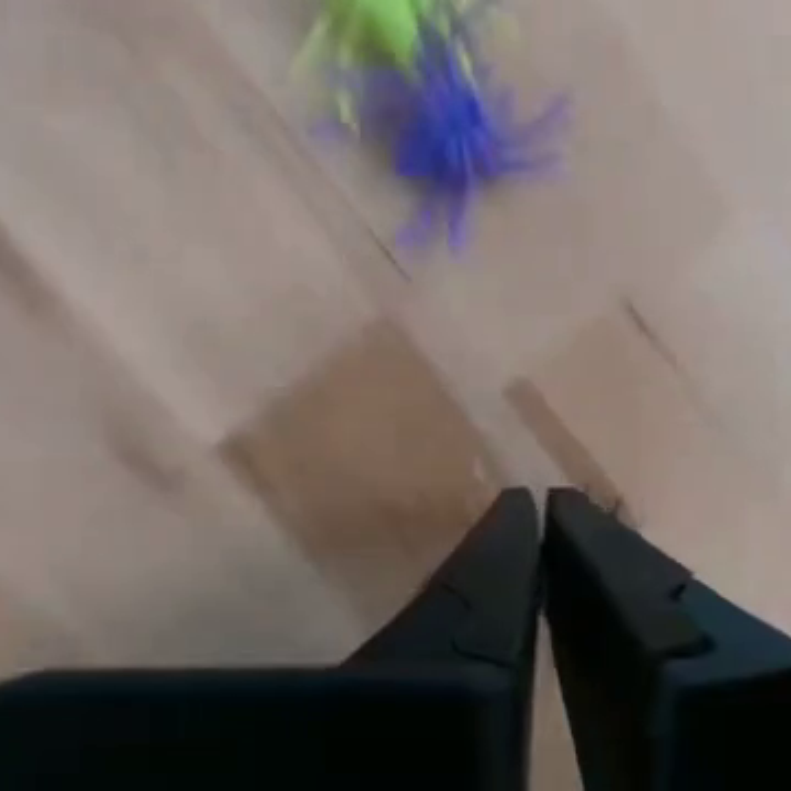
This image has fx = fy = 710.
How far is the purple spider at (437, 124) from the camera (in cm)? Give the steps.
Physical size ≈ 2.3 cm
Edges: (386, 69), (491, 182)
Size in pixels = √((491 − 386)² + (182 − 69)²) = 154 px
Depth = focal length × physical size / size in pixels = 710 × 2.3 / 154 = 10.6 cm
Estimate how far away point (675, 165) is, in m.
0.11
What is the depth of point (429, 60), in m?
0.11
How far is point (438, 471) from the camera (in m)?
0.12
